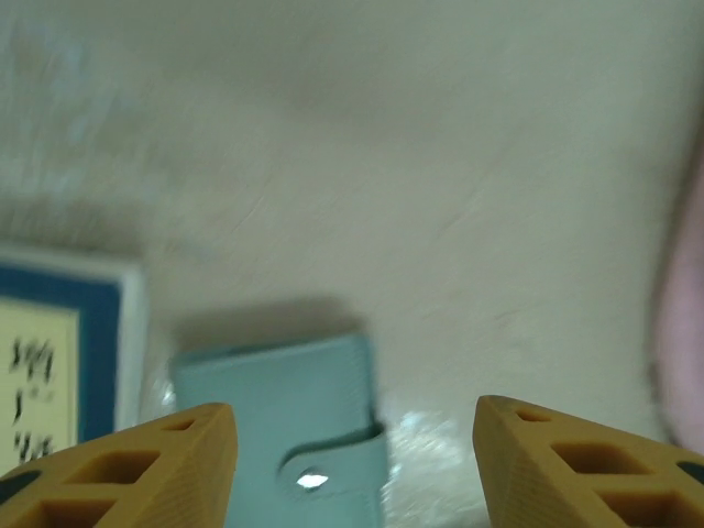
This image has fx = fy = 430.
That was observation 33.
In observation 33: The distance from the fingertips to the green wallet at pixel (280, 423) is 7.8 centimetres.
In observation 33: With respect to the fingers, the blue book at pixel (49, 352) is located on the left.
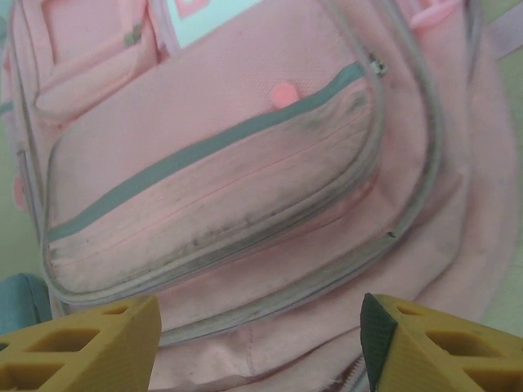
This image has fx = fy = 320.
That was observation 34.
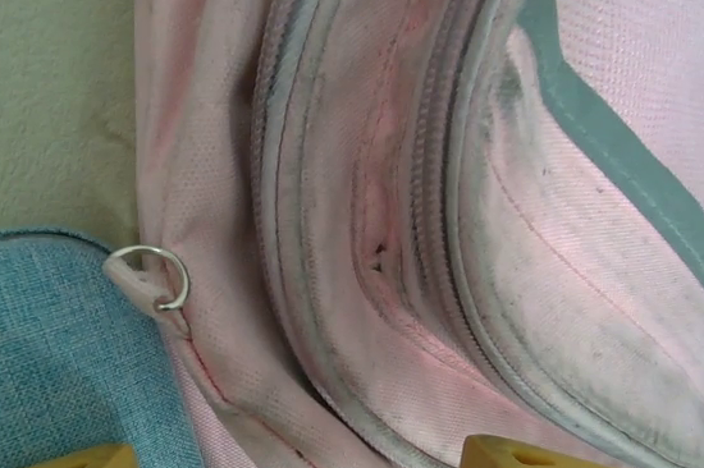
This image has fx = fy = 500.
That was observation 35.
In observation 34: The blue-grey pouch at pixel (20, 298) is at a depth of 27.7 centimetres.
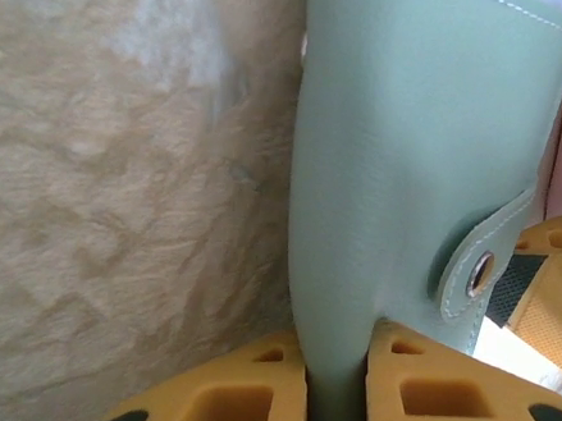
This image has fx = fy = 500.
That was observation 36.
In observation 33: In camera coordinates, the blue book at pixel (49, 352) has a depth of 14.0 centimetres.
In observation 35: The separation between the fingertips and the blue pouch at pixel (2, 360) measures 5.8 centimetres.
